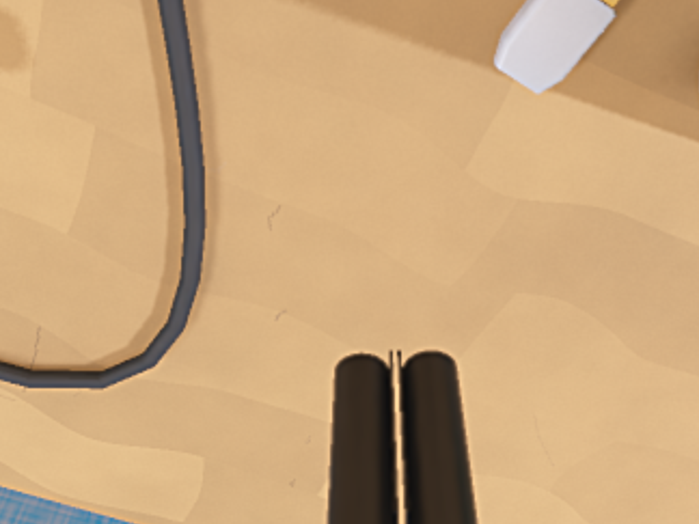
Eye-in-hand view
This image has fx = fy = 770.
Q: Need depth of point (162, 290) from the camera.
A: around 23.1 centimeters
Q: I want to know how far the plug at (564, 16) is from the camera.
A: around 17.0 centimeters
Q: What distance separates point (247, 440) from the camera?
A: around 27.0 centimeters
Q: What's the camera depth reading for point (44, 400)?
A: around 26.1 centimeters
